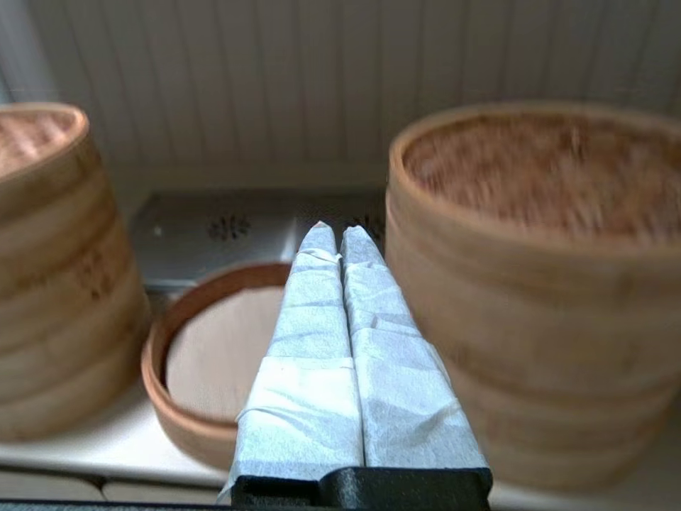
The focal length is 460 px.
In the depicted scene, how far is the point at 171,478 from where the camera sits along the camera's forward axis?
0.462 metres

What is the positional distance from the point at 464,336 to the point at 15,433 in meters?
0.507

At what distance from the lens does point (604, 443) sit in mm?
407

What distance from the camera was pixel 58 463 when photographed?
47.8cm

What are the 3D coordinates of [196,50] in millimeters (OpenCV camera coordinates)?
(-255, -363, 798)

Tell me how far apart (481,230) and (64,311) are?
412mm

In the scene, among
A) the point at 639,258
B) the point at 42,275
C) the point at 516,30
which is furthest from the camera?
the point at 516,30

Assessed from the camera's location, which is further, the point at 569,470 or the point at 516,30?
the point at 516,30

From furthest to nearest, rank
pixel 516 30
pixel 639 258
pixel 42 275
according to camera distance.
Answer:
pixel 516 30, pixel 42 275, pixel 639 258

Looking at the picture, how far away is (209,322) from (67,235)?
0.680ft

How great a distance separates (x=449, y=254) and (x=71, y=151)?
1.168 ft

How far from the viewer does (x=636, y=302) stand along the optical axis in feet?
1.037

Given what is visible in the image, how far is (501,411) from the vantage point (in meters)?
0.400

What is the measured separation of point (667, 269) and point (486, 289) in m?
0.107

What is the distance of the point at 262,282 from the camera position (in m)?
0.638

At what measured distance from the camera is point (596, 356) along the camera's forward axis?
34.5 cm

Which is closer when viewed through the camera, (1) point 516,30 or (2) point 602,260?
(2) point 602,260

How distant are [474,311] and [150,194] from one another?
809 mm

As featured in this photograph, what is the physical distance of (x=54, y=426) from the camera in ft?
1.650

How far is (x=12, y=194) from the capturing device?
14.62 inches

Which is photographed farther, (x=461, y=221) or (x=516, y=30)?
(x=516, y=30)

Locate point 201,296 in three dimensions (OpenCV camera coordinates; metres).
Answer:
(-0.185, 0.055, 0.598)

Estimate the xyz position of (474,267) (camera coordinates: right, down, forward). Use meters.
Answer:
(0.094, 0.009, 0.335)
